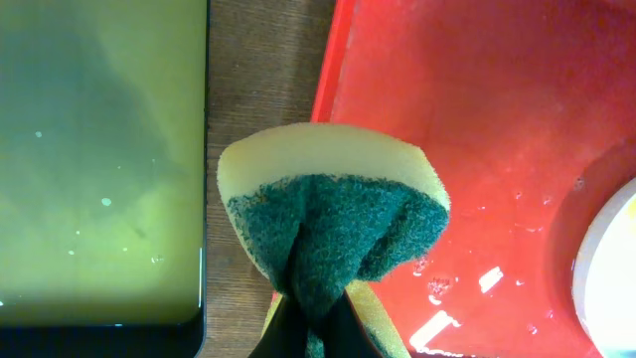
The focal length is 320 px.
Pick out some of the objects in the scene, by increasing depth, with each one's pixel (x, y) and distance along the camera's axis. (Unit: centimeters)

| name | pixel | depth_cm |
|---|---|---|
| black water-filled container | [103, 113] | 18.5 |
| red plastic tray | [525, 111] | 22.4 |

